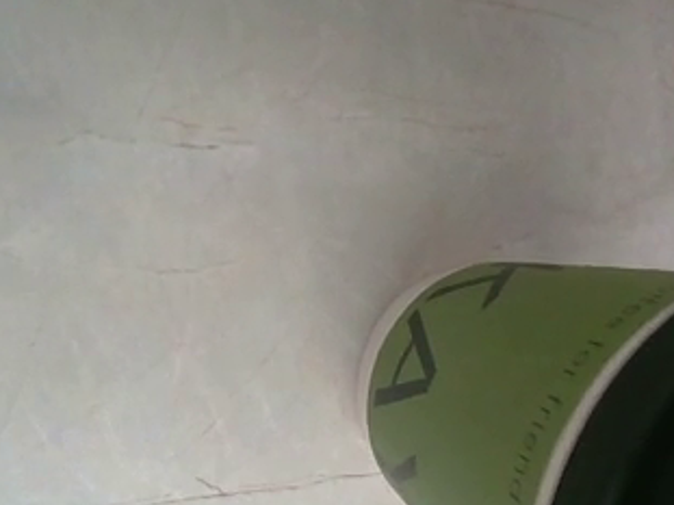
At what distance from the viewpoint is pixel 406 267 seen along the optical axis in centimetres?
21.1

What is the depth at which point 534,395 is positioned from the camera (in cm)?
13.2

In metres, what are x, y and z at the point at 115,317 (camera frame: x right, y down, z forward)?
(-0.047, 0.014, 0.187)

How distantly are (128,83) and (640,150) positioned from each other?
0.136 metres

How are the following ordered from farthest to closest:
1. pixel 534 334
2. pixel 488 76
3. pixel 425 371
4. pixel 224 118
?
pixel 488 76 > pixel 224 118 > pixel 425 371 > pixel 534 334

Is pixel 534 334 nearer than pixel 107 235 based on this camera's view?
Yes

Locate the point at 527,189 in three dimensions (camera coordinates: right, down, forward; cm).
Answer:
(5.0, -1.6, 22.1)

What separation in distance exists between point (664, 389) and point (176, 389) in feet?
0.382

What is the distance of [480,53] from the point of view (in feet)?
0.694

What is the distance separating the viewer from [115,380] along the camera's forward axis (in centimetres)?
18.9

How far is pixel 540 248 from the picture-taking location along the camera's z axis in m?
0.224

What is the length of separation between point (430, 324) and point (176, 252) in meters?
0.057

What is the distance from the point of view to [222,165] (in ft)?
0.630

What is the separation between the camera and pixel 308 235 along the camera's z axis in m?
0.201

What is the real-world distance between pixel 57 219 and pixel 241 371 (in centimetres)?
5.2

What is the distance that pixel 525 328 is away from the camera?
0.492 ft

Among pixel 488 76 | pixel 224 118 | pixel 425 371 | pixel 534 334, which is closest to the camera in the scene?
pixel 534 334

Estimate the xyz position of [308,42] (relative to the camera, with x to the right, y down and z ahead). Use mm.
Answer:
(-6, -46, 196)

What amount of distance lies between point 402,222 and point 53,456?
0.095m

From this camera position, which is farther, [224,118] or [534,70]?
[534,70]

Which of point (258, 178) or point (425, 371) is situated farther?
point (258, 178)

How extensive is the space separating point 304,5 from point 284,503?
116 mm

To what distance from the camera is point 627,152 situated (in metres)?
0.231
